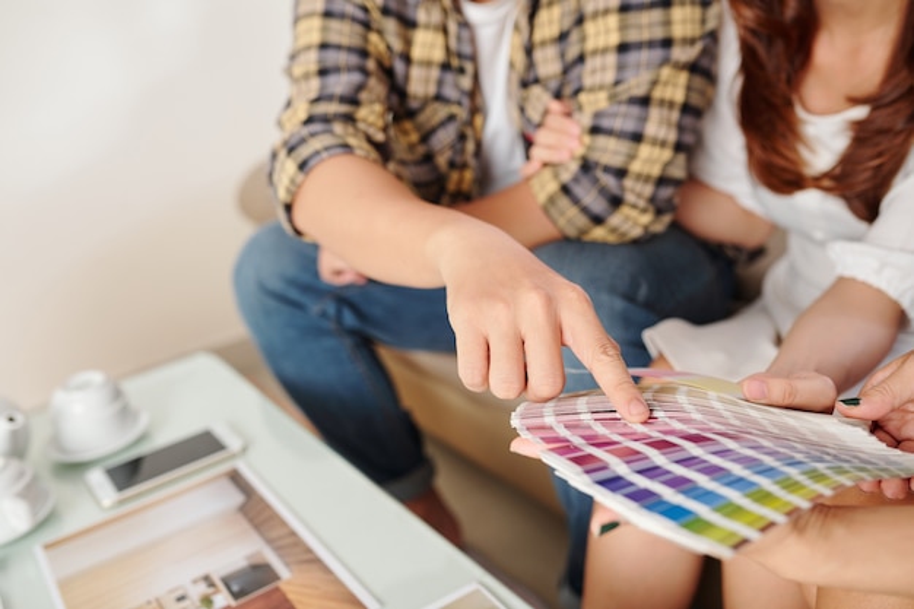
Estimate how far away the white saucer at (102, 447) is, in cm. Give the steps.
Opposite edges: (49, 457), (149, 424)
Physical size across the line of sight ≈ 12.3 cm
Apparent size = √((149 - 49)² + (457 - 424)²) = 105 px
Focal length ≈ 870 px
Depth = focal length · physical size / apparent size = 870 · 12.3 / 105 = 101.9 cm
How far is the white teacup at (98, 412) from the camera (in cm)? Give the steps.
Opposite edges: (50, 412), (136, 412)
Physical size across the line of sight ≈ 10.0 cm
Apparent size = 136 - 50 = 86 px
Depth = focal length · physical size / apparent size = 870 · 10.0 / 86 = 101.2 cm
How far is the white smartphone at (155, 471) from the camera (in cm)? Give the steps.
Opposite edges: (91, 492), (235, 432)
Physical size across the line of sight ≈ 17.6 cm
Apparent size = √((235 - 91)² + (492 - 432)²) = 156 px
Depth = focal length · physical size / apparent size = 870 · 17.6 / 156 = 98.2 cm
